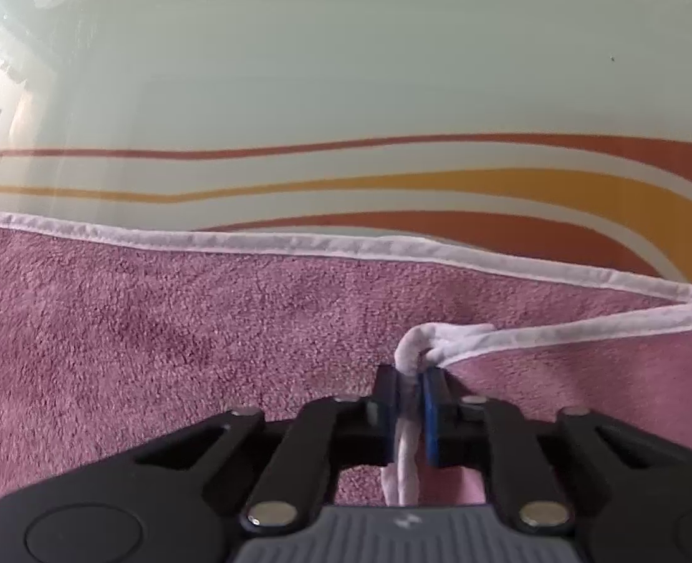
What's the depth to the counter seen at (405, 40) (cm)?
17.2 centimetres from the camera.
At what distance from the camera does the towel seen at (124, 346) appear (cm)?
16.0 centimetres.
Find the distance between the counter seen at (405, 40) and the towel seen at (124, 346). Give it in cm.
My estimate is 16.3 centimetres.
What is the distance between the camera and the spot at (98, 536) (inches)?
Approximately 2.1 inches.
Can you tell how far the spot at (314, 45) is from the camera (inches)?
Close to 6.9 inches.
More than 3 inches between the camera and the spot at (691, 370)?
Yes
